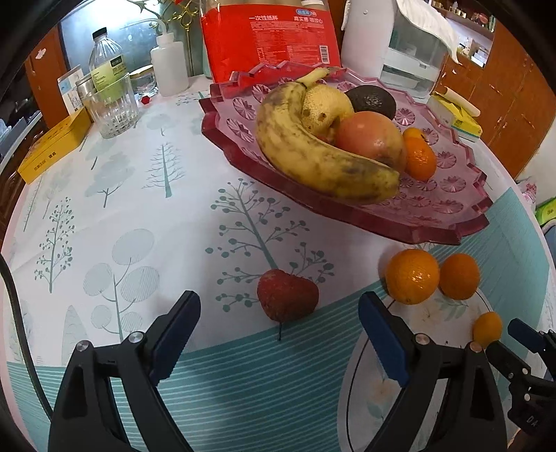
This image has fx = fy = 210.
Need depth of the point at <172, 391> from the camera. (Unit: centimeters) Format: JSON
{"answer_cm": 9.8}
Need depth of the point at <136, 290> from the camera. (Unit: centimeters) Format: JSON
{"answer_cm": 13.0}
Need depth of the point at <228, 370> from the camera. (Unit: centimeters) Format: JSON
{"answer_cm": 11.1}
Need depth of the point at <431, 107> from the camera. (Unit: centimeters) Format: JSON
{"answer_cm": 33.2}
